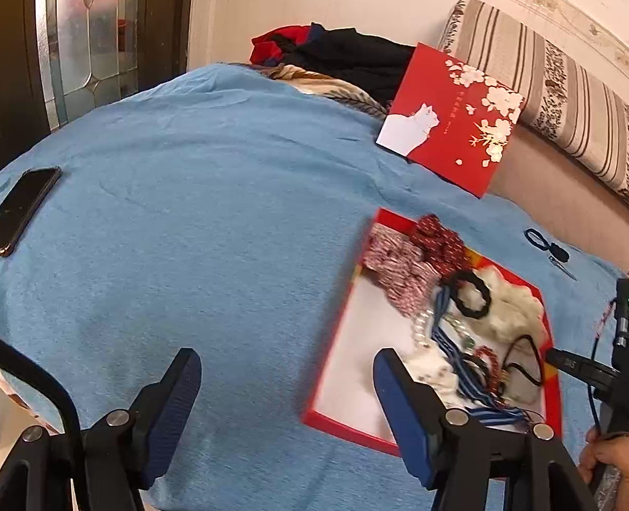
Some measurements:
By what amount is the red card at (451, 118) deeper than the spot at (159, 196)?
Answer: About 18.5 cm
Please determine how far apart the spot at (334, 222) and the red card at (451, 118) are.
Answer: About 35.8 cm
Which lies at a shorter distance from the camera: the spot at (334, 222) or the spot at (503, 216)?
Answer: The spot at (334, 222)
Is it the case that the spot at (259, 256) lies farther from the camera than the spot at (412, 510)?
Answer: Yes
